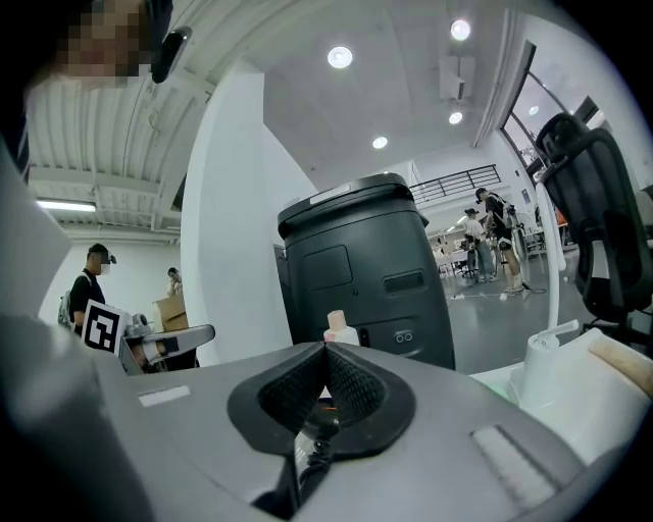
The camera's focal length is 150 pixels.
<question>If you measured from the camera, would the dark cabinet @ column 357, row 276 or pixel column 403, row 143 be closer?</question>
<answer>the dark cabinet @ column 357, row 276</answer>
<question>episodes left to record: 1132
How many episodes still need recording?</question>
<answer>There are 1132 episodes left to record.</answer>
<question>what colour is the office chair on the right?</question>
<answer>Black</answer>
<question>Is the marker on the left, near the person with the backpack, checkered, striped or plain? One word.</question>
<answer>Checkered</answer>
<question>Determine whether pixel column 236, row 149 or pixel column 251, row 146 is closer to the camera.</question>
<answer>pixel column 236, row 149</answer>
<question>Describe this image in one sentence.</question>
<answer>A fisheye view from a gripper holding its black textured fingers near a small bottle, with a big dark plastic container behind it and several people in a bright, high-ceilinged workspace.</answer>
